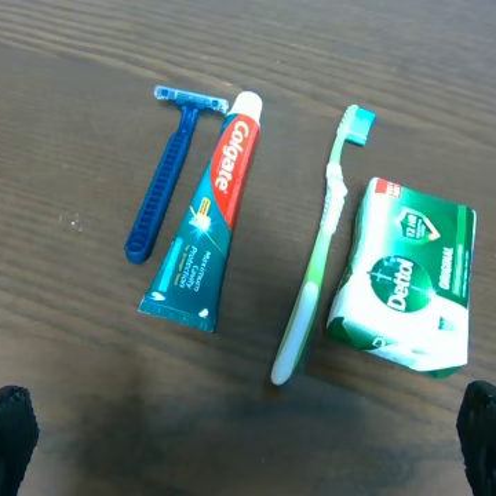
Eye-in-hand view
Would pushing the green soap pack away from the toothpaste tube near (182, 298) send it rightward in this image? yes
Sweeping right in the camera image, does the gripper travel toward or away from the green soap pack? toward
